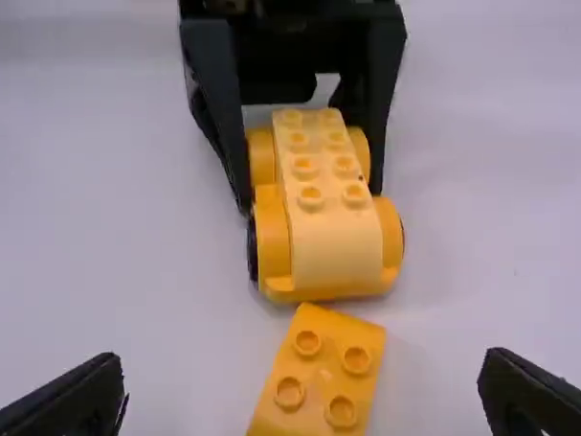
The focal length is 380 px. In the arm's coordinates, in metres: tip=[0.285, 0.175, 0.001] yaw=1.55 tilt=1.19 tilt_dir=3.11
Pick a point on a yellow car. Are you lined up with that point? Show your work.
Yellow car: at (334, 267)
Where the gripper would land if lowered vertically: (301, 405)
Gap right in the image ~ 0.012 m
Gap up in the image ~ 0.045 m
Image right, in the arm's axes = (cos(yaw), sin(yaw)) = (cos(1.55), sin(1.55)) = (0.021, 1.000)
Image up, in the arm's axes = (-sin(yaw), cos(yaw)) = (-1.000, 0.021)
Move = gap right * image right + gap up * image up = 0.012 * (0.021, 1.000) + 0.045 * (-1.000, 0.021) = (-0.045, 0.013) m
New position = tip + move = (0.285, 0.175) + (-0.045, 0.013) = (0.240, 0.188) m
Length of the move = sqrt((-0.045)**2 + 0.013**2) = 0.047 m
Lined up (within 0.02 m)? 0.047 >= 0.02, so no
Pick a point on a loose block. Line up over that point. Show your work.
Loose block: at (315, 384)
Where the gripper would land if lowered vertically: (301, 405)
Gap right in the image ~ 0.004 m
Gap up in the image ~ 0.006 m
Image right, in the arm's axes = (cos(yaw), sin(yaw)) = (cos(1.55), sin(1.55)) = (0.021, 1.000)
Image up, in the arm's axes = (-sin(yaw), cos(yaw)) = (-1.000, 0.021)
Move = gap right * image right + gap up * image up = 0.004 * (0.021, 1.000) + 0.006 * (-1.000, 0.021) = (-0.006, 0.004) m
New position = tip + move = (0.285, 0.175) + (-0.006, 0.004) = (0.279, 0.179) m
Length of the move = sqrt((-0.006)**2 + 0.004**2) = 0.007 m
Lined up already (within 0.02 m)? 0.007 < 0.02, so yes
